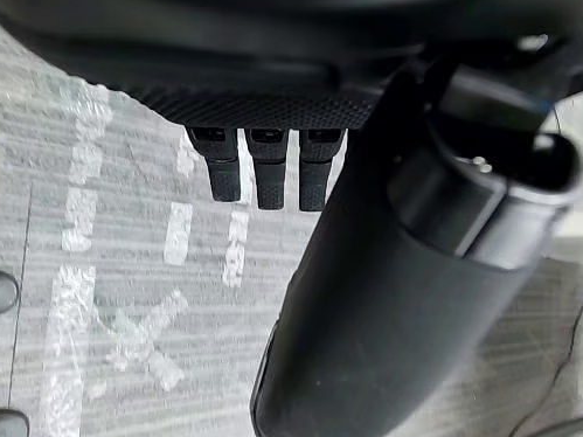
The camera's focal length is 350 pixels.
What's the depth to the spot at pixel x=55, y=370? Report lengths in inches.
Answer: Approx. 20.5 in.
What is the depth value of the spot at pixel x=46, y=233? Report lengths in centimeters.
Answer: Approx. 52.1 cm.
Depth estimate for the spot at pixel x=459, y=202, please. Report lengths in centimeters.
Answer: Approx. 4.2 cm.
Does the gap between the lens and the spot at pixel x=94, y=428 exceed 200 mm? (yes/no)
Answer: Yes.
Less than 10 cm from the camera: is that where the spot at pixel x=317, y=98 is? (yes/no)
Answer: Yes.
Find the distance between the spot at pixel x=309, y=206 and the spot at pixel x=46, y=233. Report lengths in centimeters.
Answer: Approx. 50.3 cm.
